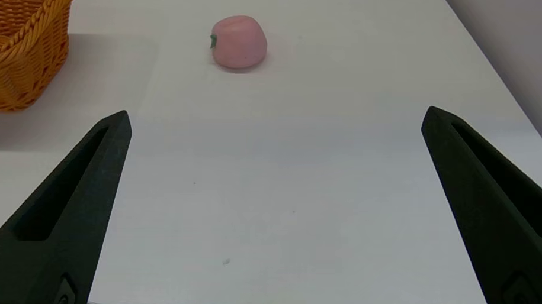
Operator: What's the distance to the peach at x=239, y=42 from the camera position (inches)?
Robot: 15.5
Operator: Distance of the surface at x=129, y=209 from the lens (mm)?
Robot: 285
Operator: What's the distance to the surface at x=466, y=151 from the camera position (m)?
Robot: 0.105
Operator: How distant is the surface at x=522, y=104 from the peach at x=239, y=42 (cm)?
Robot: 31.0
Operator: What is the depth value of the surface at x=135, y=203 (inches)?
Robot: 11.4
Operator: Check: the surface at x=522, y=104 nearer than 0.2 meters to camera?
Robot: no
